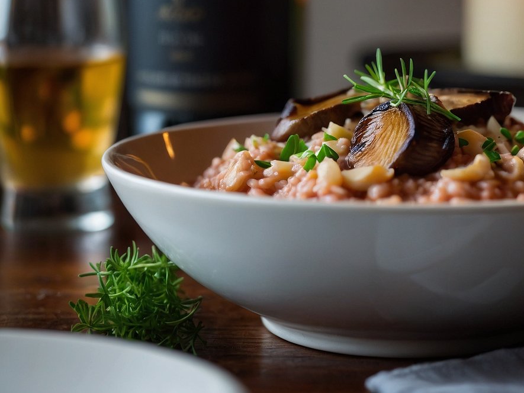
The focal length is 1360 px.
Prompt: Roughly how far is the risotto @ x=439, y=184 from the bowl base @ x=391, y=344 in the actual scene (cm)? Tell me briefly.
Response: approx 5.6 centimetres

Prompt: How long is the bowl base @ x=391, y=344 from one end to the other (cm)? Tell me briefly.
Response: Approximately 8.4 centimetres.

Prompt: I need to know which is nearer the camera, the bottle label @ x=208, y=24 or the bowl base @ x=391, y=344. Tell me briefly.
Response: Going with the bowl base.

